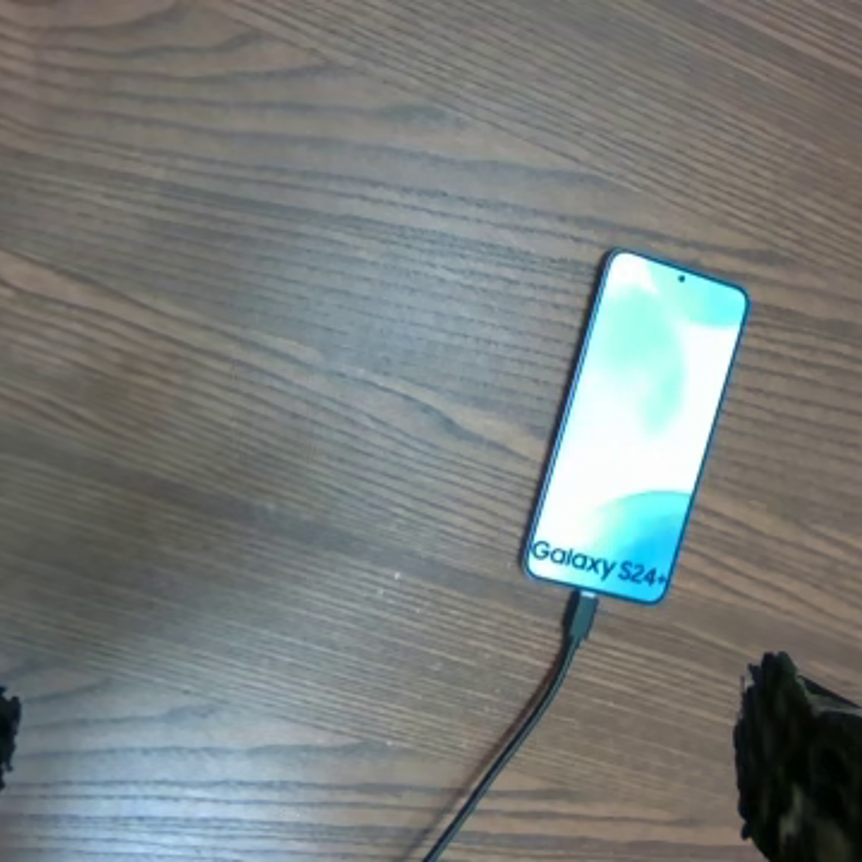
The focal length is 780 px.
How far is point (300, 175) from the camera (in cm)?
33.4
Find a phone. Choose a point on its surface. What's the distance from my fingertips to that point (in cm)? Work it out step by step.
Where the fingertips would meet: pixel (377, 707), depth ≈ 9.5 cm
Phone: pixel (666, 314), depth ≈ 36.1 cm
Ahead = object depth - fingertip depth = 36.1 - 9.5 = 26.6 cm
Right of the fingertips ≈ 13.2 cm
Down from the fingertips ≈ -8.8 cm
Straight-line distance = sqrt(ahead^2 + right^2 + down^2) = sqrt(26.6^2 + 13.2^2 + (-8.8)^2) = 31.0 cm
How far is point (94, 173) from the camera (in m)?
0.319
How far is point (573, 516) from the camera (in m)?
0.363
